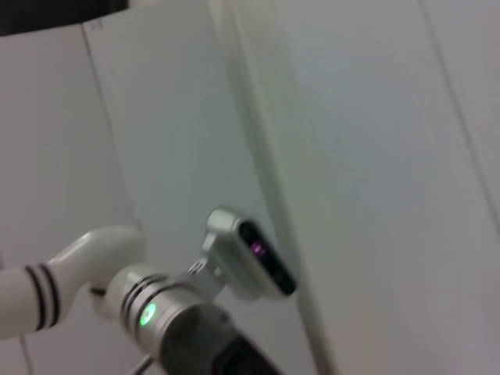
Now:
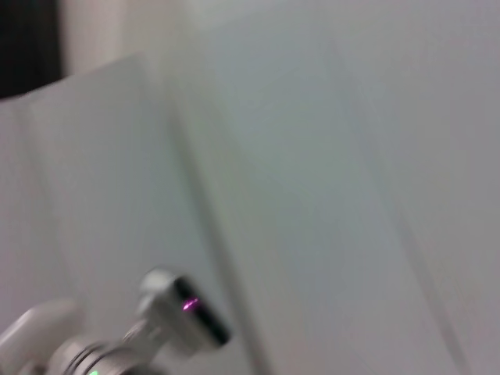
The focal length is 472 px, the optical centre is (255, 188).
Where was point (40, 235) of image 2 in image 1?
[102, 156]
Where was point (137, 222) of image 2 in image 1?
[196, 155]
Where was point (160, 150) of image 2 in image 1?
[227, 83]
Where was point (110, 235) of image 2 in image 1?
[169, 165]
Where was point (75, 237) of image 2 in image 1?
[135, 163]
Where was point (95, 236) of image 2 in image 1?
[155, 164]
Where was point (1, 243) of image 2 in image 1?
[65, 159]
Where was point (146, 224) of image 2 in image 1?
[205, 158]
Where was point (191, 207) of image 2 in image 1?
[252, 146]
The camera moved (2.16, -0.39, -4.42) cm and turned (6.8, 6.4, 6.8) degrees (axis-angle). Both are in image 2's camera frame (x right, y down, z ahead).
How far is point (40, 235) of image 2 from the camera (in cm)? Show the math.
Same point in image 1: (102, 156)
Lens distortion: small
Corrected for the turn = (102, 156) rotated by (-6.8, -6.4, -6.8) degrees = (42, 234)
Shift in x = 42 - 40 = 2 px, too small to triangulate
Depth ≈ 116.5 cm
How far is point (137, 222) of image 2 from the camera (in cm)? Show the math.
Same point in image 1: (196, 155)
Lens distortion: small
Corrected for the turn = (196, 155) rotated by (-6.8, -6.4, -6.8) degrees = (141, 221)
Shift in x = 141 - 137 = 4 px, too small to triangulate
Depth ≈ 116.8 cm
